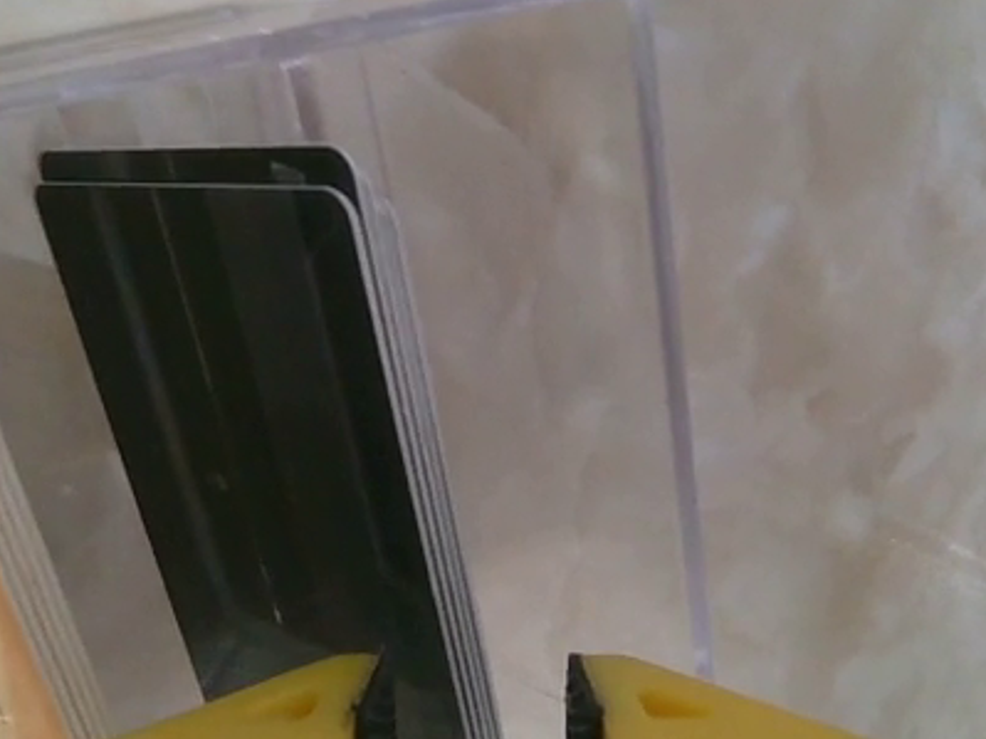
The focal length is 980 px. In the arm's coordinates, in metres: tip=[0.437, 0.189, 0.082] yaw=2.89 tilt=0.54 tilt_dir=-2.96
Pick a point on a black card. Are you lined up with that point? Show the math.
Black card: pixel (258, 448)
Where the gripper would land: (463, 680)
Gap right in the picture ≈ -0.014 m
Gap up in the picture ≈ 0.021 m
Picture right, in the arm's axes = (cos(yaw), sin(yaw)) = (cos(2.89), sin(2.89)) = (-0.969, 0.249)
Picture up, in the arm's axes = (-sin(yaw), cos(yaw)) = (-0.249, -0.969)
Move = gap right · picture right + gap up · picture up = -0.014 · (-0.969, 0.249) + 0.021 · (-0.249, -0.969) = (0.008, -0.024) m
Target = tip + move = (0.437, 0.189) + (0.008, -0.024) = (0.445, 0.165) m
Length of the move = √(0.008² + (-0.024)²) = 0.025 m
Lined up (within 0.02 m)? 0.025 ≥ 0.02, so no
